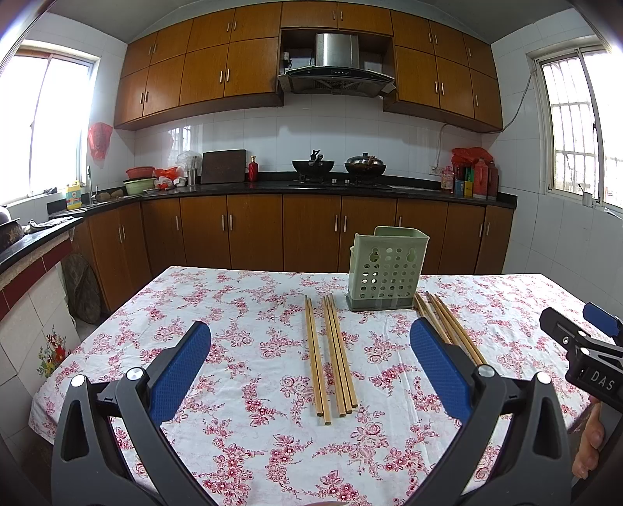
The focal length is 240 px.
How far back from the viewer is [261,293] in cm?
46.0

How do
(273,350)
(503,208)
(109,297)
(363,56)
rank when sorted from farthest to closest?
(363,56) → (503,208) → (109,297) → (273,350)

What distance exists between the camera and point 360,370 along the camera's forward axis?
276 millimetres

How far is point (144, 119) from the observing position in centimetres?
150.8

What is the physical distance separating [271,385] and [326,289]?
261mm

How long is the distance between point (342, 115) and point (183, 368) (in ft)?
6.995

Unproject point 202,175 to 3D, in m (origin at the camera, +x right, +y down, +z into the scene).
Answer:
(-0.948, -0.678, 1.880)

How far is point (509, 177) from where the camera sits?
1.483 meters

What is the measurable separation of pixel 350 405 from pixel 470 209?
177.3 cm

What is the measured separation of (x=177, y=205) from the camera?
1482 mm

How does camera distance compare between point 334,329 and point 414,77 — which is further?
point 414,77

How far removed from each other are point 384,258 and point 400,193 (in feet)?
4.082

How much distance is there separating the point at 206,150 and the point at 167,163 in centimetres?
45.0

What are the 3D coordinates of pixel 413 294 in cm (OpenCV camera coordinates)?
(19.1, 7.8, 41.4)

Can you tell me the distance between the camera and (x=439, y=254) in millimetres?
1596

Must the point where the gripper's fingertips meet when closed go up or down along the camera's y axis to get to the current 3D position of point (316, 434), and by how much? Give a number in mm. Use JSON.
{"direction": "down", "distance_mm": 144}

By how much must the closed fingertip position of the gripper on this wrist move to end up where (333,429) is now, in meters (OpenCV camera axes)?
(0.023, 0.143, 0.063)

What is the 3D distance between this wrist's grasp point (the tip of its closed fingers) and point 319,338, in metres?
0.230

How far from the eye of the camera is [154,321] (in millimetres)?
329

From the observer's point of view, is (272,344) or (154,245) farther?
(154,245)

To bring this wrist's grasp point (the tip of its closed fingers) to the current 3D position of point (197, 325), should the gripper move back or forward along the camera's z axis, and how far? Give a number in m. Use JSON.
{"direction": "back", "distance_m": 0.027}

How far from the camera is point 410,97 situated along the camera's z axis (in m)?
1.414

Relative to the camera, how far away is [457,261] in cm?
161.5

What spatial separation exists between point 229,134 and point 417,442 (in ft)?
7.363

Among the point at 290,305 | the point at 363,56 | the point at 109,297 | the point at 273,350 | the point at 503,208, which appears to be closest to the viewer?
the point at 273,350

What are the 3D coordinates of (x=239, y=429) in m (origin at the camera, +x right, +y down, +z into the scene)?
(-0.072, 0.177, 0.184)

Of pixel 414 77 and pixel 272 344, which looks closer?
pixel 272 344
